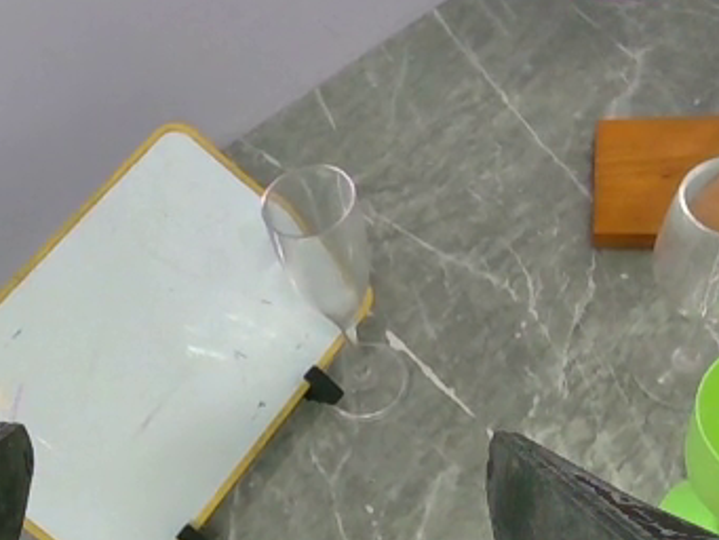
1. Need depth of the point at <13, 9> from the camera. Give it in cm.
60.1 centimetres
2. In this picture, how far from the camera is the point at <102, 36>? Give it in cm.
65.9 centimetres
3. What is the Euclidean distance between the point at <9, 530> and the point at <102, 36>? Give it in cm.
59.6 centimetres
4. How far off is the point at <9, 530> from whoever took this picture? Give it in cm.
12.9 centimetres
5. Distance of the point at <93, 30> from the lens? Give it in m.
0.651 metres
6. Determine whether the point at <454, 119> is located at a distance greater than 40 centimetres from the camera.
yes
